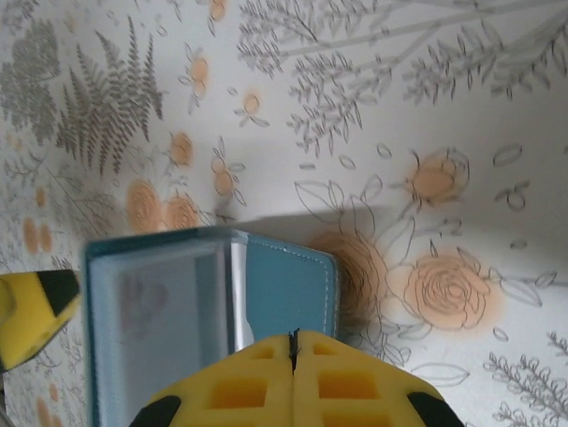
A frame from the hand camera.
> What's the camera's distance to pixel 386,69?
5.1 inches
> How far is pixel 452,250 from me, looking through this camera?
4.8 inches
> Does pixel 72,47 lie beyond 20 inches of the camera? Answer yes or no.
no
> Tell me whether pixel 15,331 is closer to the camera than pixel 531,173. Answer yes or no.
no
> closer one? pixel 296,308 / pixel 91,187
pixel 296,308
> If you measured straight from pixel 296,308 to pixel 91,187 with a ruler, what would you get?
8.0 inches
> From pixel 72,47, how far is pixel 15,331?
8.1 inches
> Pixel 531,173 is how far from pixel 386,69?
2.3 inches
